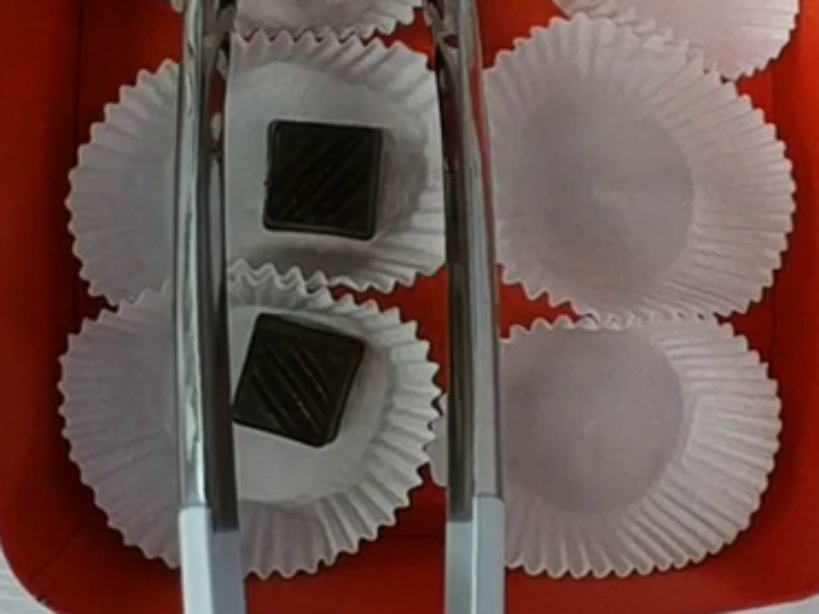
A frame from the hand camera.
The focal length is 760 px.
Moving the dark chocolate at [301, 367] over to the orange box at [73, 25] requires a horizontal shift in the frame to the left.
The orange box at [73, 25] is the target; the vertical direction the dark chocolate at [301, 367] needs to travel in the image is up.
